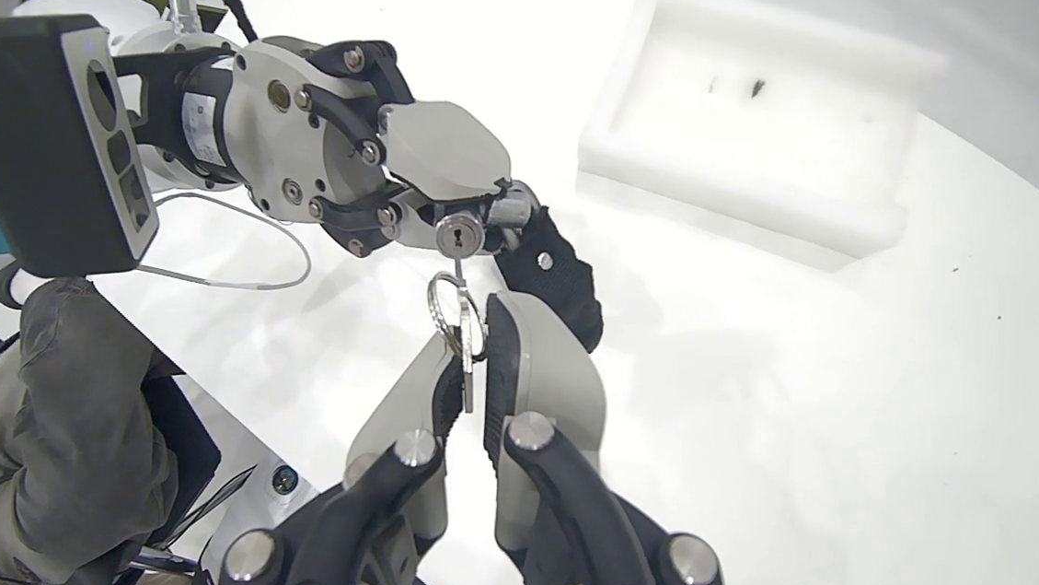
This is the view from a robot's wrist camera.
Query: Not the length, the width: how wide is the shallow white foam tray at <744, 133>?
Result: about 16.7 cm
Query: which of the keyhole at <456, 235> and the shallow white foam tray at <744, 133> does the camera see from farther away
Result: the shallow white foam tray
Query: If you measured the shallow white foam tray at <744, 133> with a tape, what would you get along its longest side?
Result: about 25.6 cm
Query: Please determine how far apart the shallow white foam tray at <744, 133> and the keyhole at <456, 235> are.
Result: about 32.3 cm
